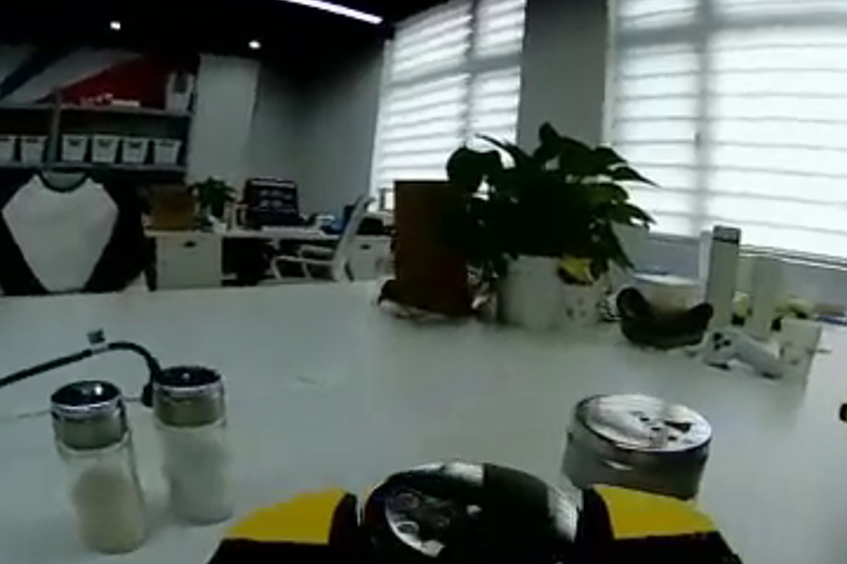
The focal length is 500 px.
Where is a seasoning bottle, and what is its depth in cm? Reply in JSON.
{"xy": [90, 424], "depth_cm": 18.1}
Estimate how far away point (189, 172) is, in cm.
418.7
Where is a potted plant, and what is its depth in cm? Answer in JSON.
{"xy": [539, 217], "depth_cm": 85.8}
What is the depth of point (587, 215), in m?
0.840
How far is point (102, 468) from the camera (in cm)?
18.5
